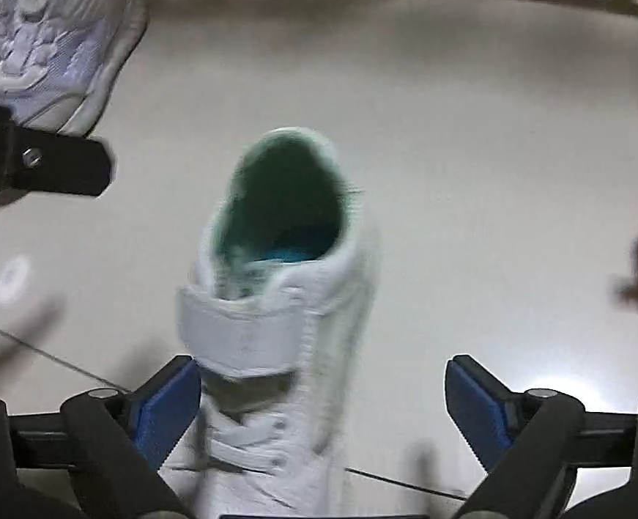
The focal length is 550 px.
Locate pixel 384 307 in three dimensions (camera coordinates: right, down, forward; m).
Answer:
(0.029, 0.021, 0.243)

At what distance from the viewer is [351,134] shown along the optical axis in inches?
11.94

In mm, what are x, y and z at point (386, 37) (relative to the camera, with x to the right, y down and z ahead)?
(45, -149, 345)

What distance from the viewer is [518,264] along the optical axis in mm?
238

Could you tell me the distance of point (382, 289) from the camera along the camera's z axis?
248mm

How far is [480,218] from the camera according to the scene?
0.256m

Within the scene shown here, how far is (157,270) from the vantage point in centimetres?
28.2

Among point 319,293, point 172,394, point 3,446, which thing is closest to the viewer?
point 3,446

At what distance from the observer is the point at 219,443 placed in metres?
0.176

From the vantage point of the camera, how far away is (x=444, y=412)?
212mm

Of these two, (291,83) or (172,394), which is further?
(291,83)

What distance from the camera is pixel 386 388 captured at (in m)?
0.223

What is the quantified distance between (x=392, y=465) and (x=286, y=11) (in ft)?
1.088

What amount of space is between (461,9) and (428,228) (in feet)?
0.615

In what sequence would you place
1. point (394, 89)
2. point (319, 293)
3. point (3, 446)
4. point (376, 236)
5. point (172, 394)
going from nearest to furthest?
1. point (3, 446)
2. point (172, 394)
3. point (319, 293)
4. point (376, 236)
5. point (394, 89)

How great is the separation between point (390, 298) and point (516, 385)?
2.72 inches

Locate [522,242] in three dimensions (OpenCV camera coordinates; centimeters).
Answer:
(9.5, -0.7, 24.4)

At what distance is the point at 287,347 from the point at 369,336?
74 mm

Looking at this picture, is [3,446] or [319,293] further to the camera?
[319,293]

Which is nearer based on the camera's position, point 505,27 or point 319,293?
point 319,293

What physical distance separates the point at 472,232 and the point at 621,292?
3.01 inches

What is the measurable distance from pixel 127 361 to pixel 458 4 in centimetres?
31.6

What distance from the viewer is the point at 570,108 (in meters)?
0.279
